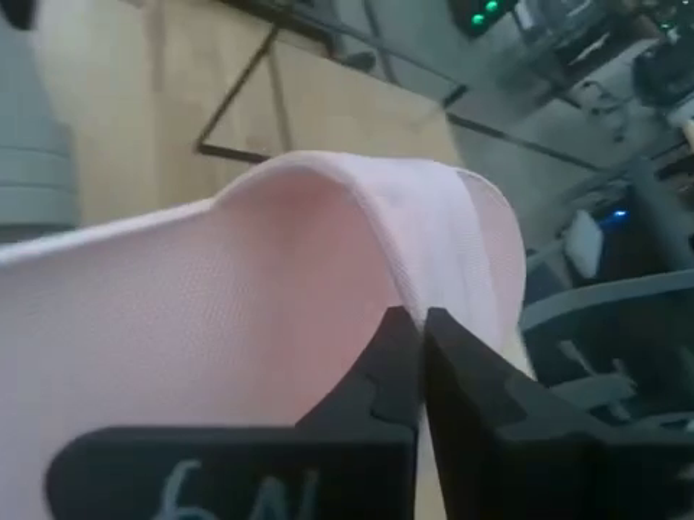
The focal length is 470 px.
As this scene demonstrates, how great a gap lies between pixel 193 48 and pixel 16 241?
29.5cm

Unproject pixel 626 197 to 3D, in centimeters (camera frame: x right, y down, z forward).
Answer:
(166.7, -37.4, 270.1)

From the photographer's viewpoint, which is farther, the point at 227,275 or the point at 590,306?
the point at 590,306

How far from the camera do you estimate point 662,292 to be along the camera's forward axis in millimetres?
1000

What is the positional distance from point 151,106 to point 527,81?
3.63 meters

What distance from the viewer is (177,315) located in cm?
12.9

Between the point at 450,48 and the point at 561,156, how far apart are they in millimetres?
1196

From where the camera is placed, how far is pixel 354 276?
5.27 inches

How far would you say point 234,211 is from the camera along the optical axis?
13.4 centimetres

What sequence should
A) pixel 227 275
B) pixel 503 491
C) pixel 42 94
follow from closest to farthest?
pixel 503 491
pixel 227 275
pixel 42 94

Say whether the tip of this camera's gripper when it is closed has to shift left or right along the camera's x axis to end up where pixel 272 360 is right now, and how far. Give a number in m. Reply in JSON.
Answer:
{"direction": "left", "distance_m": 0.037}

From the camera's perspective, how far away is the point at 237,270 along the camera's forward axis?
0.446 ft

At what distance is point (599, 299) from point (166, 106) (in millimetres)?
1058

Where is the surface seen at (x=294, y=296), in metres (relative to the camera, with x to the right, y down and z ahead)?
(-0.016, 0.011, 0.143)

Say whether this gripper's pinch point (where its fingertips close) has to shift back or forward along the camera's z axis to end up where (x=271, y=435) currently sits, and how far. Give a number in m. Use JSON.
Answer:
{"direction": "back", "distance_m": 0.074}

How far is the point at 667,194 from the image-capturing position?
279.9 cm

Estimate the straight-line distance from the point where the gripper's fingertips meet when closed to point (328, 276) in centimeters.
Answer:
3.7

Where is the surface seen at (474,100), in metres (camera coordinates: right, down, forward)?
(0.805, -1.003, 2.884)

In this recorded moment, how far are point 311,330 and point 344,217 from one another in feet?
0.12

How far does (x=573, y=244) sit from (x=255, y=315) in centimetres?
122.6

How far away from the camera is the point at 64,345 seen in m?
0.12

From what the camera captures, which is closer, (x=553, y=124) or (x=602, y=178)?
(x=602, y=178)

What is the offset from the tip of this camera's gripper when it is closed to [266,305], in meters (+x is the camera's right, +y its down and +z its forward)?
(-0.038, -0.004, 0.031)

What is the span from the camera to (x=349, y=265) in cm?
13.4

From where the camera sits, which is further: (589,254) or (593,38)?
(593,38)

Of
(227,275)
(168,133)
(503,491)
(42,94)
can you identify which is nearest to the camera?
(503,491)

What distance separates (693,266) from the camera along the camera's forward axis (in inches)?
95.77
